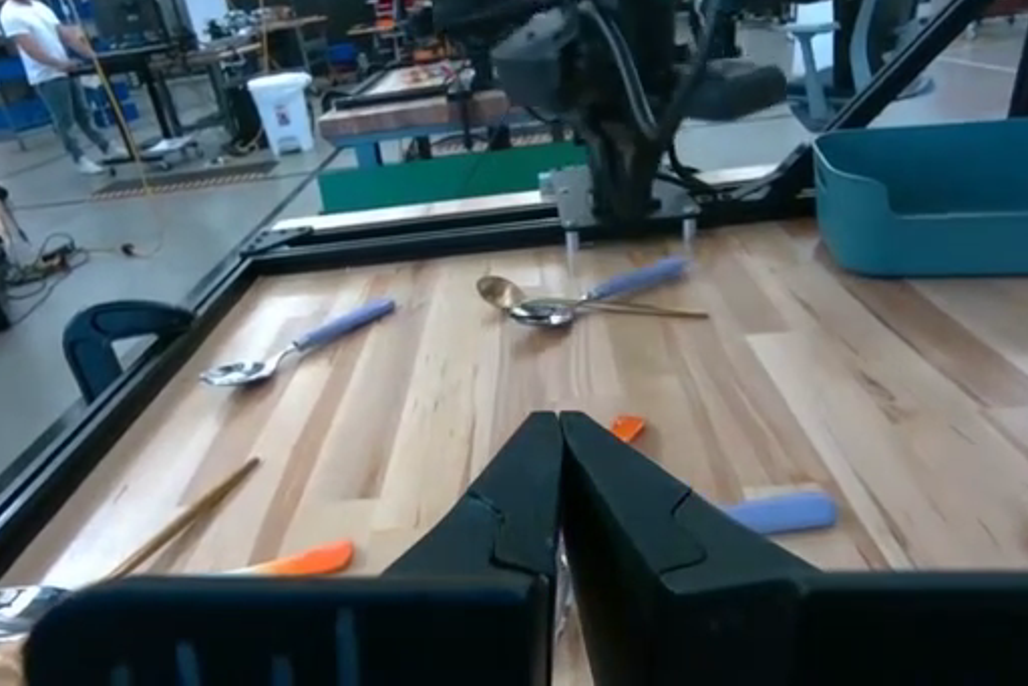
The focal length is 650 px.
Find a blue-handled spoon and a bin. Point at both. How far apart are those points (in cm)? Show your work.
Blue-handled spoon: at (244, 373), depth ≈ 45.9 cm
Bin: at (280, 89), depth ≈ 484.9 cm
Offset in the image plane ≈ 234.2 cm
Depth offset = 484.9 − 45.9 = 439.0 cm
Distance = √(offset in the image plane² + depth offset²) = √(234.2² + 439.0²) = 497.6 cm
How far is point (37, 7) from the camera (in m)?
4.03
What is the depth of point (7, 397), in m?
2.42
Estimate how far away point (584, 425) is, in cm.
9.9
